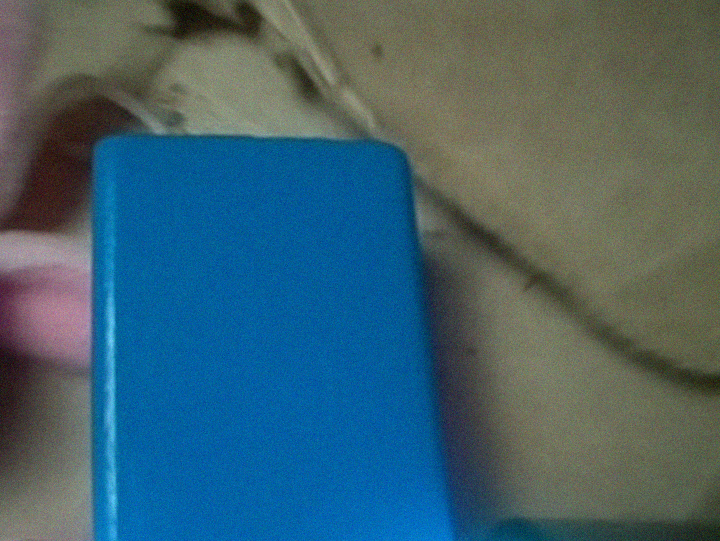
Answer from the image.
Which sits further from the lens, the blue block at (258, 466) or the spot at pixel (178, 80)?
spot at pixel (178, 80)
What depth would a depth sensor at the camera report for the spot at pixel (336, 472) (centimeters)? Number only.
5.6
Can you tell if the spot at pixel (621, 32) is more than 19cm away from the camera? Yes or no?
no
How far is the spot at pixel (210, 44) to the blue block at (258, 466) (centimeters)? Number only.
6.3
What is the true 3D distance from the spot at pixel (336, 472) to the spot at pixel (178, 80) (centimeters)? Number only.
6.1
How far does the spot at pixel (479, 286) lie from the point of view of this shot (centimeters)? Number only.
8.4
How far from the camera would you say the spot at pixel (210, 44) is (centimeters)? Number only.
9.3
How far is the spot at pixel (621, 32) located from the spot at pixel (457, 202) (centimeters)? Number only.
3.1
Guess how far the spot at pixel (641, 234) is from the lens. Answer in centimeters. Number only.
7.9
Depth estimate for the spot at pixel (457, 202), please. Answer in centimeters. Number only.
8.0
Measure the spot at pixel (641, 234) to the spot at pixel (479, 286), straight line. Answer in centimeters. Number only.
1.8
